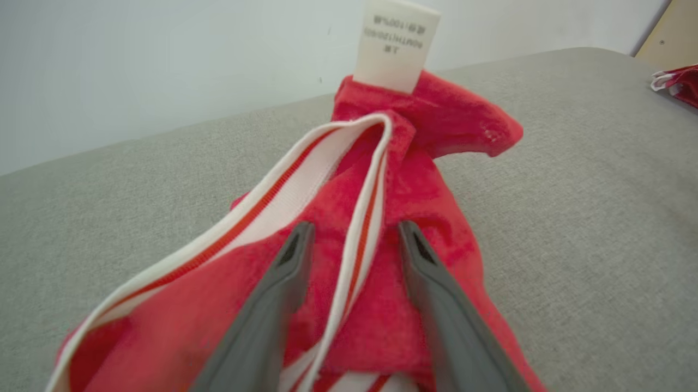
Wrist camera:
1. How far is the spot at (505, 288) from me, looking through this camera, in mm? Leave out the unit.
150
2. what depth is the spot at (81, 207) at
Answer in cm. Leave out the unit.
19.2
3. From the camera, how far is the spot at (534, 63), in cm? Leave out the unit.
40.7
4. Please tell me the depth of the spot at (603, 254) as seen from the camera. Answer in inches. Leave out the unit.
6.6
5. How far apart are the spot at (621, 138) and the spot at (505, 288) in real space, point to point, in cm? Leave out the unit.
24.5
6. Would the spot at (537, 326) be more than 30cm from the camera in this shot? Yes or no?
No
